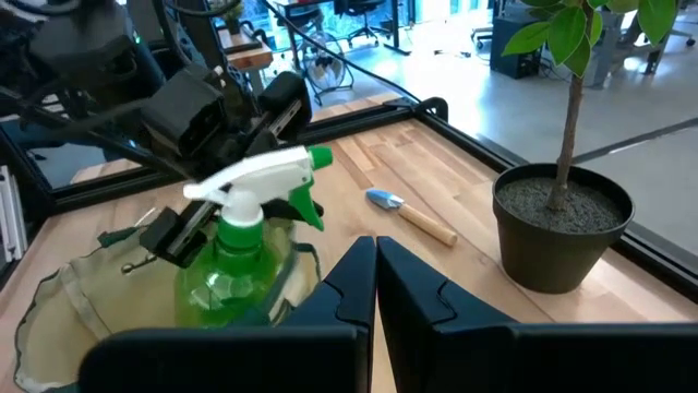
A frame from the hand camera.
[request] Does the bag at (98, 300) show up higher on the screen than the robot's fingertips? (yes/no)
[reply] No.
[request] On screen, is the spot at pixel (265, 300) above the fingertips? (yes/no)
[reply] No.
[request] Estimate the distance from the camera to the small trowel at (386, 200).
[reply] Approximately 51.6 cm.
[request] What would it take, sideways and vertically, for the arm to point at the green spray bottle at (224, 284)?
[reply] Left: 10.0 cm; down: 9.6 cm.
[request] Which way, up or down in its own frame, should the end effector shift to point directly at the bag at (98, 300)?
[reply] Down.
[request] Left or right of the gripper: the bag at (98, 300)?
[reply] Left.
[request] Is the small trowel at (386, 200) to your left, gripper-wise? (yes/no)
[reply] No.
